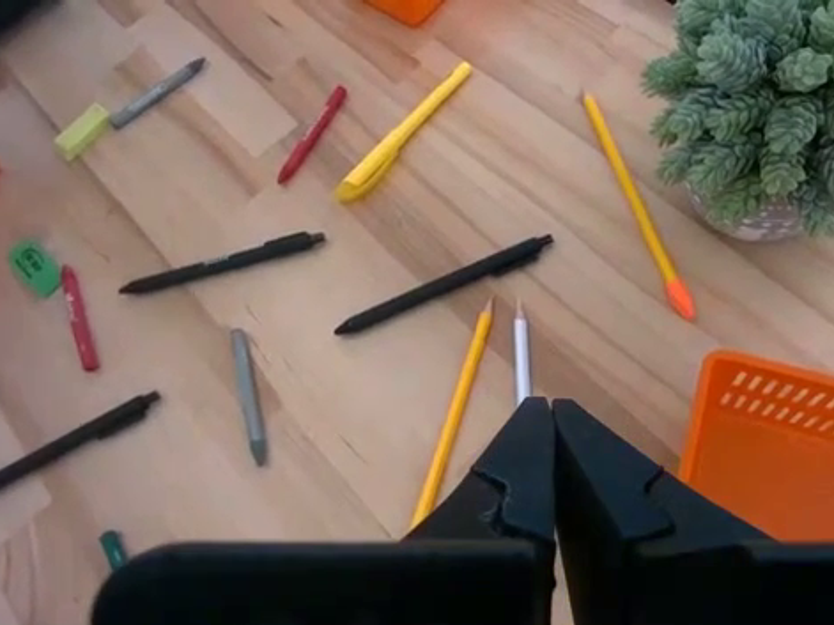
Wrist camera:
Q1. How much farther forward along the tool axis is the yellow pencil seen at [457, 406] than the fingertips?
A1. 19.3 cm

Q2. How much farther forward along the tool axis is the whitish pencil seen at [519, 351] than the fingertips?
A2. 21.0 cm

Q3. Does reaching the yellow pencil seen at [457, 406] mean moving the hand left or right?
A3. Left

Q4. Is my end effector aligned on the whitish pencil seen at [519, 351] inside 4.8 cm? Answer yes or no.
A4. No

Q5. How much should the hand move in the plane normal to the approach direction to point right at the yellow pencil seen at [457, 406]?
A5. 3.5 cm to the left / 10.4 cm down

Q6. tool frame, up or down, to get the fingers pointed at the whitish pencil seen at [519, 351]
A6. Down

